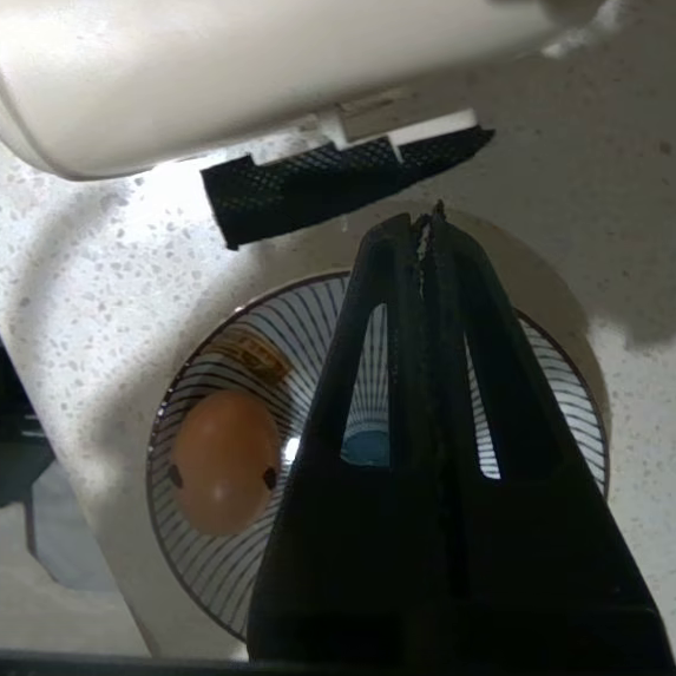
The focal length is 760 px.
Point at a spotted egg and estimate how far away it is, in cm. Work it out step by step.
Position in the image: (223, 463)
Edges: (225, 389), (225, 536)
Size in pixels = 536 - 389 = 147 px
True size ≈ 5.5 cm
Distance from the camera = focal length · true size / size in pixels = 760 · 5.5 / 147 = 28.4 cm
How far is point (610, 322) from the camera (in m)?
0.310
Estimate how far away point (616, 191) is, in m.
0.295
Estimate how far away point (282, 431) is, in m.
0.300
